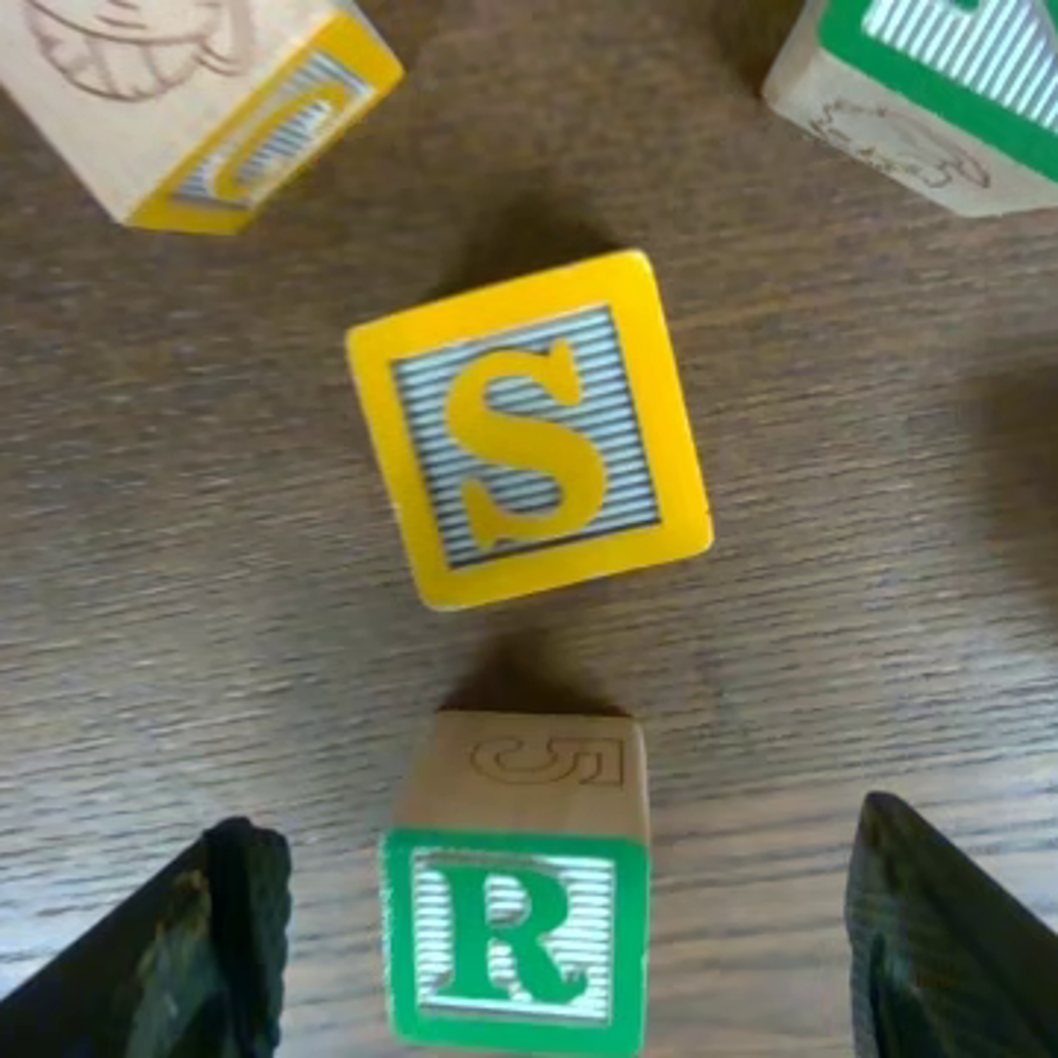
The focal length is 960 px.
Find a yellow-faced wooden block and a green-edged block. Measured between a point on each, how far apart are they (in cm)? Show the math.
Yellow-faced wooden block: at (515, 377), depth ~ 9.5 cm
Green-edged block: at (515, 909), depth ~ 11.0 cm
Difference in the image plane ~ 5.9 cm
Depth difference = 11.0 - 9.5 = 1.5 cm
Total distance = sqrt(difference in the image plane**2 + depth difference**2) = sqrt(5.9**2 + 1.5**2) = 6.1 cm
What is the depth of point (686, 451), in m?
0.10
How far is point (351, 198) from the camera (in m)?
0.12
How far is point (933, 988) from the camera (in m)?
0.07
